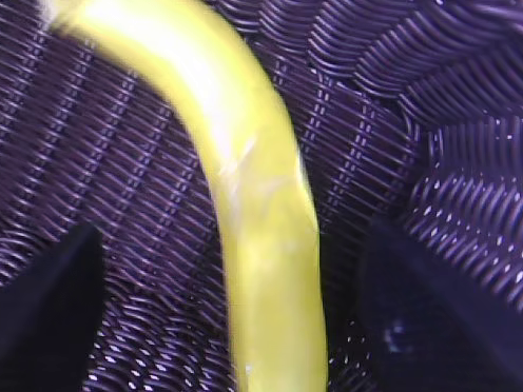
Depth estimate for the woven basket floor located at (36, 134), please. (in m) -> 0.229 m
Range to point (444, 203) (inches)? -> 7.6 in
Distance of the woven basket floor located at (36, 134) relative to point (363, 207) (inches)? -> 5.8 in
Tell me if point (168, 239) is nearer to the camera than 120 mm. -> no
